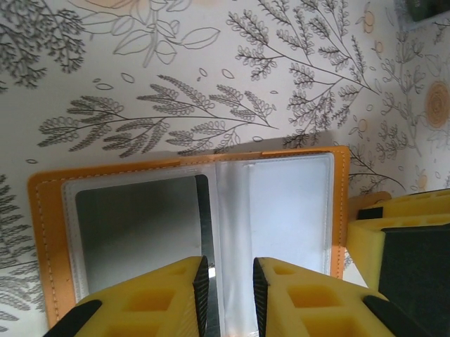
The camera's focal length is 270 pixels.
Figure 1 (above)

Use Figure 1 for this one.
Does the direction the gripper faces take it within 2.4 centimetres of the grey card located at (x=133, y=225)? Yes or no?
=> no
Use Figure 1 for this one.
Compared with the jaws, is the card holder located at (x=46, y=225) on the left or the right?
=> Left, no doubt.
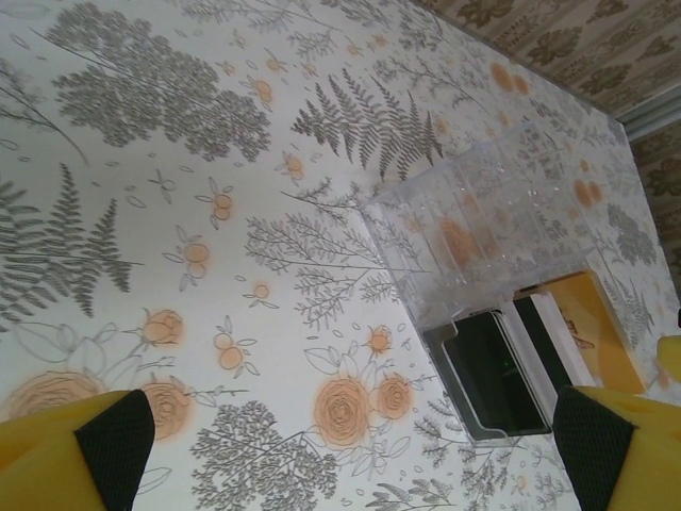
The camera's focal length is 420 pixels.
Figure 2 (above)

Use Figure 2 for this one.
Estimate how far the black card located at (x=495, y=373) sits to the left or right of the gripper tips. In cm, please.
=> About 10.0 centimetres right.
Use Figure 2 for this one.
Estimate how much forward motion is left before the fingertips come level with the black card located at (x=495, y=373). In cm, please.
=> About 14.8 centimetres, forward only.
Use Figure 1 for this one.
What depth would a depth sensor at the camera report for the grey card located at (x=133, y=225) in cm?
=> 11.6 centimetres, roughly.
